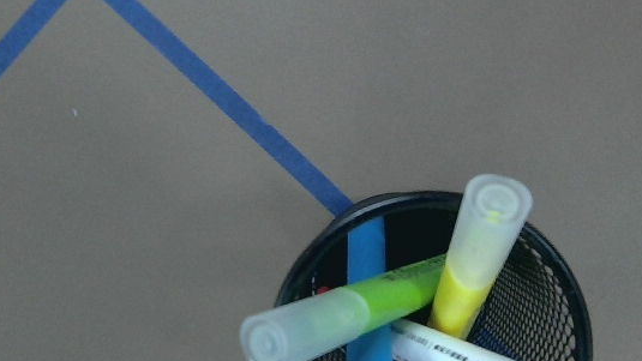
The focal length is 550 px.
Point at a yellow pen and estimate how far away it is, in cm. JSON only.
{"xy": [495, 206], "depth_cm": 13.8}
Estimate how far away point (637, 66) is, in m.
0.25
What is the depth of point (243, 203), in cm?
24.7
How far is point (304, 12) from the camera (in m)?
0.24
